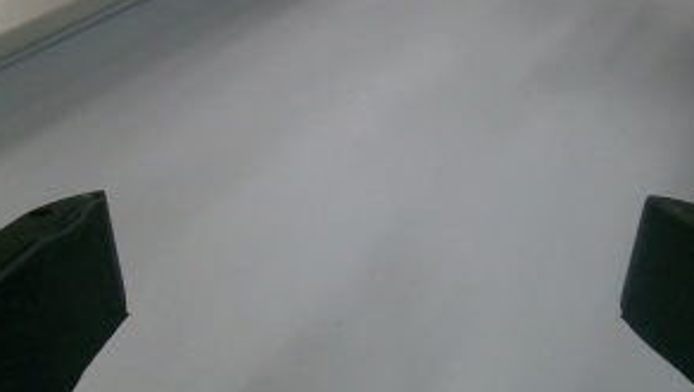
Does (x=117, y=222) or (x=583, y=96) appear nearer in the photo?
(x=117, y=222)

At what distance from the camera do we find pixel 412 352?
16.1 cm

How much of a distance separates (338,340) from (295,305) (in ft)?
0.059

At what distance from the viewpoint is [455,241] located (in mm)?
189

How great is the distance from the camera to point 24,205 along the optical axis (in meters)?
0.177

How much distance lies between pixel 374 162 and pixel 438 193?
2.8cm

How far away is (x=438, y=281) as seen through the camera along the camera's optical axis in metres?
0.178

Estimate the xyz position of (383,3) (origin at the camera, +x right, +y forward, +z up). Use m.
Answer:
(0.019, 0.272, 0.099)

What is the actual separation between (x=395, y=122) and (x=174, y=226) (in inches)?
3.97

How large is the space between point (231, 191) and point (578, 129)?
0.154 meters

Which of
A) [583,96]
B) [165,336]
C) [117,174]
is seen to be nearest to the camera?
[165,336]

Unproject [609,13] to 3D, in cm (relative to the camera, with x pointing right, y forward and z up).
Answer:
(14.5, 29.3, 10.1)

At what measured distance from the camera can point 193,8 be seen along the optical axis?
0.251 m

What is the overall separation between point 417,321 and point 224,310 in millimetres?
62

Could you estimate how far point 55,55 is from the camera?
0.728ft

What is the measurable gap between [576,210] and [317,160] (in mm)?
104

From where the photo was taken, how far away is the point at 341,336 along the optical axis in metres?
0.161

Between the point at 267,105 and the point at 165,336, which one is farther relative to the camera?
the point at 267,105

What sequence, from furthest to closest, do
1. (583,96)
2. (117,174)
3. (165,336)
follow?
(583,96)
(117,174)
(165,336)

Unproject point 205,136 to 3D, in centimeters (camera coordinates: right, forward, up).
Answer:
(-5.6, 20.5, 2.3)

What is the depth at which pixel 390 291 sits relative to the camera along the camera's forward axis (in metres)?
0.173

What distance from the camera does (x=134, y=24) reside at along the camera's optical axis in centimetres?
24.0
